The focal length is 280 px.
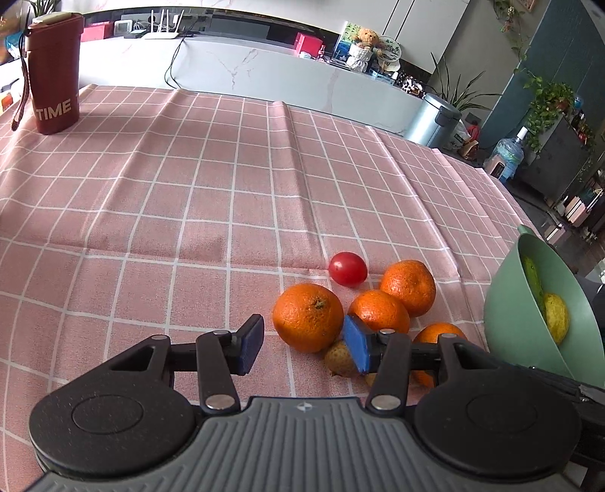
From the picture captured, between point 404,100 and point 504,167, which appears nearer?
point 404,100

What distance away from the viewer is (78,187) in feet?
0.635

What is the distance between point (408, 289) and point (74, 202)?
11.15 inches

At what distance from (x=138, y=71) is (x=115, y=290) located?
157.4 centimetres

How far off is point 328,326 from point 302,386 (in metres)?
0.041

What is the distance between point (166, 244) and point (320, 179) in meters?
0.182

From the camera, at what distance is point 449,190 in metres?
0.413

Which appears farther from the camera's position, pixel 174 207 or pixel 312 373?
pixel 174 207

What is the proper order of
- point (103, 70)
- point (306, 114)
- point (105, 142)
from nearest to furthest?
point (105, 142)
point (306, 114)
point (103, 70)

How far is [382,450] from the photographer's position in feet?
0.146

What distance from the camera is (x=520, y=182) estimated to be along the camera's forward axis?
2.283 meters

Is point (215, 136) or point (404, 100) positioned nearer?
point (215, 136)

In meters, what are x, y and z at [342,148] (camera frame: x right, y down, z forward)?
(0.054, -0.146, 0.376)

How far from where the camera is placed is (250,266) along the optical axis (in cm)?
20.2

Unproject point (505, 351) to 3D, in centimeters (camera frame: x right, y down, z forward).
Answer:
(17.1, 8.3, 18.4)

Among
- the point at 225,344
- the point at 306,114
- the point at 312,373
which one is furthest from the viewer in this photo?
the point at 306,114

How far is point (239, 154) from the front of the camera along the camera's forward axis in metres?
0.293

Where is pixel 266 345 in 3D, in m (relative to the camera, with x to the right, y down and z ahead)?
(-0.023, 0.058, 0.169)

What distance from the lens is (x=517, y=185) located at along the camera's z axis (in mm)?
2243

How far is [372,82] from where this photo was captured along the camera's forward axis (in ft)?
4.652

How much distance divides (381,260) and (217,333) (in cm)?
18.1

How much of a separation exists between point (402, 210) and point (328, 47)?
167.5cm

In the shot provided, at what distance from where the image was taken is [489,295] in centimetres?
23.1
